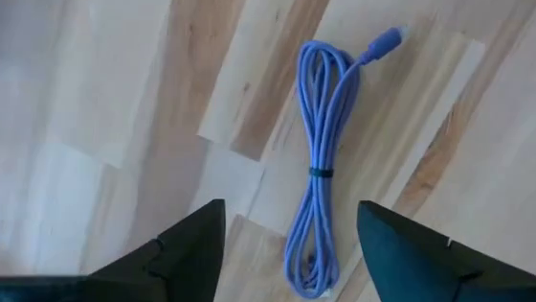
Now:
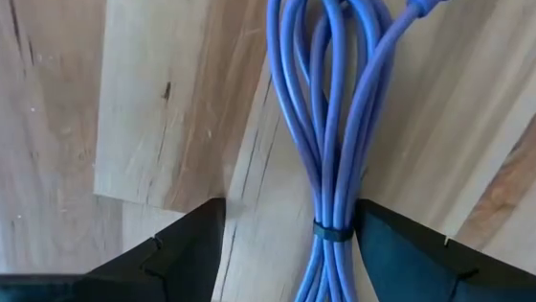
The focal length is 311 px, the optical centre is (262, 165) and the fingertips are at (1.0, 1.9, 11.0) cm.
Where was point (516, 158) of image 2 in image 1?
[431, 154]
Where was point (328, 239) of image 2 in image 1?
[315, 175]
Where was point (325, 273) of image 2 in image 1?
[310, 201]
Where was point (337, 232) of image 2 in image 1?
[320, 171]
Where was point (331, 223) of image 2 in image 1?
[317, 166]
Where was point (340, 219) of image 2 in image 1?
[322, 163]
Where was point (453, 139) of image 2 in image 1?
[391, 139]
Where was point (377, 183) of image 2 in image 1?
[346, 158]
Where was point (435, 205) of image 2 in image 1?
[380, 179]
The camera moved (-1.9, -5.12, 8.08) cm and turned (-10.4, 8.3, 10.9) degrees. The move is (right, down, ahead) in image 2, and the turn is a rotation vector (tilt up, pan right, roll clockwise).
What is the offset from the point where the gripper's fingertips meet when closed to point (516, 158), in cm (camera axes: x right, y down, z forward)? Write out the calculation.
In image 1: (431, 154)
Lens distortion: small
With the camera's turn undone = (431, 154) rotated by (10.4, -8.3, -10.9) degrees = (371, 72)
Shift in x = 371 - 516 = -145 px
Pixels from centre = 371 - 262 = 109 px
Depth = (focal length * move right - pixels from centre * move ahead) / shift = (311 * (-1.9) - 109 * 8.08) / (-145) = (-590.9 - 880.72) / (-145) = -1471.62 / (-145) = 10.1 cm
Right of the camera ≈ 8.4 cm
Down from the camera ≈ -0.2 cm
Offset = (right, down, depth) - fingertips = (8.4, -0.2, 10.1) - (1.0, 1.9, 11.0) = (7.4, -2.1, -0.9) cm
Between the fingers? no
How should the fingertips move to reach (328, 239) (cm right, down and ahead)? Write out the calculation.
In image 1: (315, 175)
Lens distortion: small
With the camera's turn undone = (315, 175) rotated by (10.4, -8.3, -10.9) degrees = (266, 113)
Shift in y = 113 - 239 = -126 px
Pixels from centre = 113 - 165 = -52 px
Depth = (focal length * move down - pixels from centre * move ahead) / shift = (311 * (-5.12) - (-52) * 8.08) / (-126) = (-1592.32 - (-420.16)) / (-126) = -1172.16 / (-126) = 9.3 cm
Right of the camera = (x - centre x) * depth / focal length = (328 - 262) * 9.3 / 311 = 2.0 cm
Down from the camera = (y - centre y) * depth / focal length = (239 - 165) * 9.3 / 311 = 2.2 cm
Offset = (right, down, depth) - fingertips = (2.0, 2.2, 9.3) - (1.0, 1.9, 11.0) = (1.0, 0.3, -1.7) cm
Between the fingers? yes
